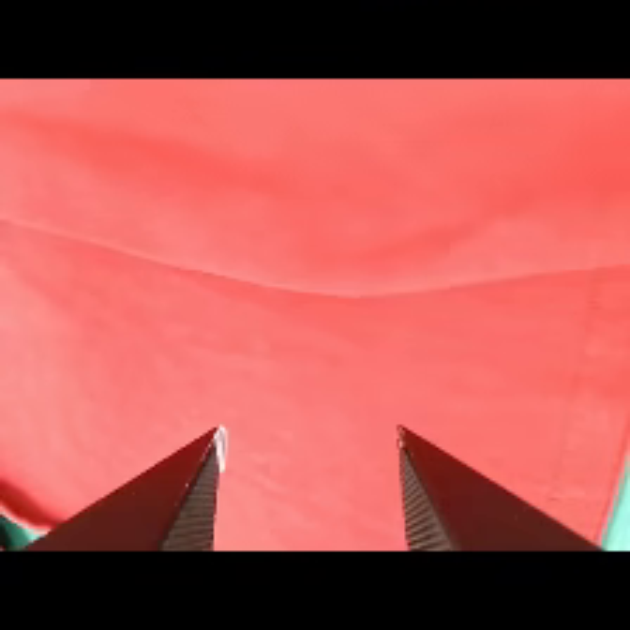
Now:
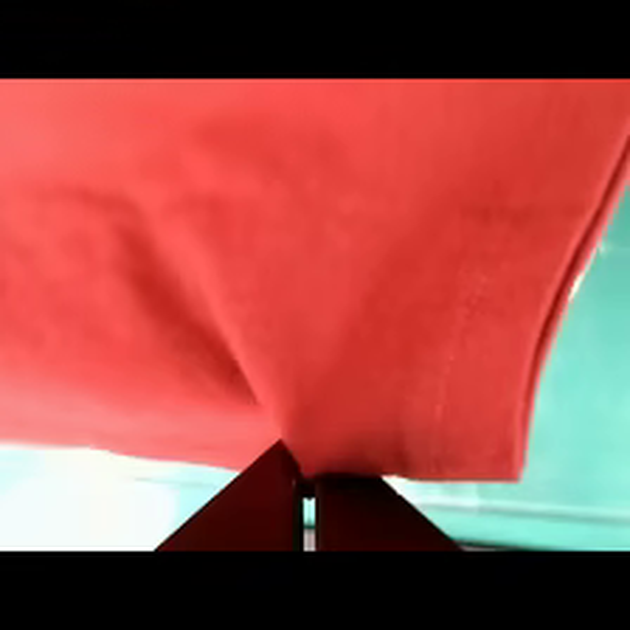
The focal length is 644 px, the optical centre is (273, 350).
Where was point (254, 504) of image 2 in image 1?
on the gripper
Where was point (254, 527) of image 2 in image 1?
on the gripper
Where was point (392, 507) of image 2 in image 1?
on the gripper
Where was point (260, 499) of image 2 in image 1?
on the gripper
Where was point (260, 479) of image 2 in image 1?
on the gripper
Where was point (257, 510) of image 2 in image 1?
on the gripper
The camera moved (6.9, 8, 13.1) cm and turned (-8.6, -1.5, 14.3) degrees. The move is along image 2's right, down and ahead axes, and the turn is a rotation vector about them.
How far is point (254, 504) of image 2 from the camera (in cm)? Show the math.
Same point in image 1: it moves with the camera, so can't triangulate
Estimated depth ≈ 12.0 cm
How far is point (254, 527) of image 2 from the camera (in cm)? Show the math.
Same point in image 1: it moves with the camera, so can't triangulate
Estimated depth ≈ 11.1 cm
